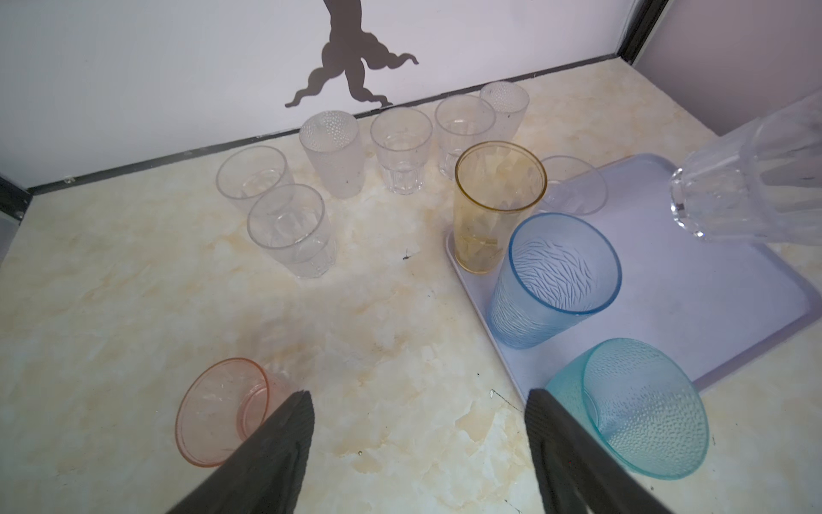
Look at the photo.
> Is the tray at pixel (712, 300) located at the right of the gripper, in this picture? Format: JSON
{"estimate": true}
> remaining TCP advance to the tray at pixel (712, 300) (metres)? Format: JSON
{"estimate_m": 0.214}
